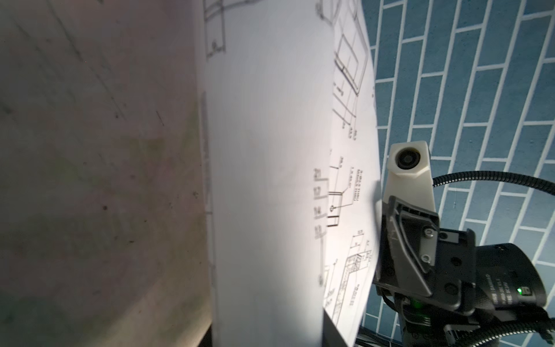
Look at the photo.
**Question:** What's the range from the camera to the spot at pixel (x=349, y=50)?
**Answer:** I'd say 98 millimetres.

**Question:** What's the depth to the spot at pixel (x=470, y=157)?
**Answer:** About 384 millimetres from the camera.

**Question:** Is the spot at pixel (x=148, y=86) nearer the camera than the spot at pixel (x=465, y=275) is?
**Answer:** yes

